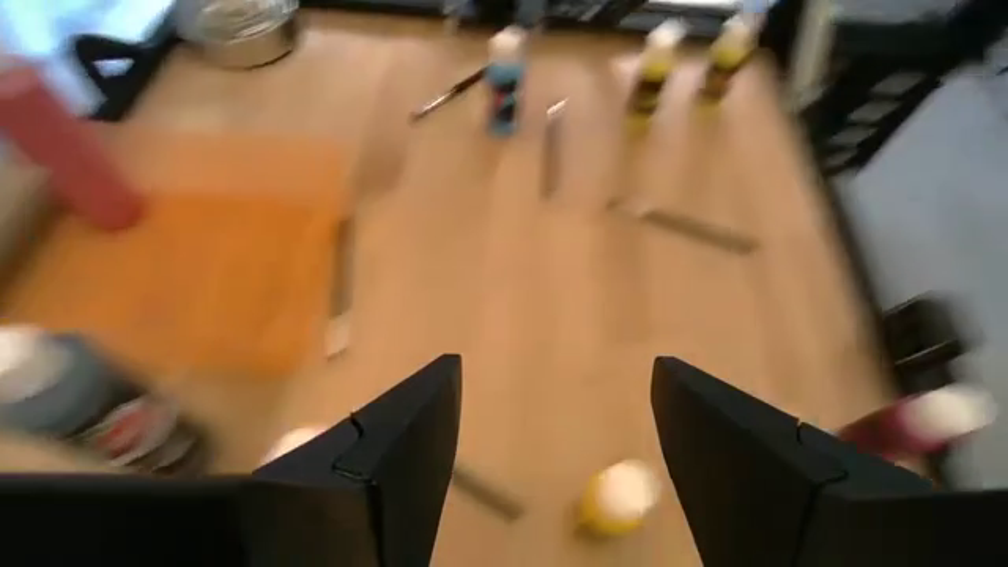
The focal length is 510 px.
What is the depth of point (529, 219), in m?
0.48
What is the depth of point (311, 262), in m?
0.44
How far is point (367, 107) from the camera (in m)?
0.55
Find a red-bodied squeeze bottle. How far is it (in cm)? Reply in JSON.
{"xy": [51, 136], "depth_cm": 35.9}
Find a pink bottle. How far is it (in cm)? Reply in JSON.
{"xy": [915, 426], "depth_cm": 31.0}
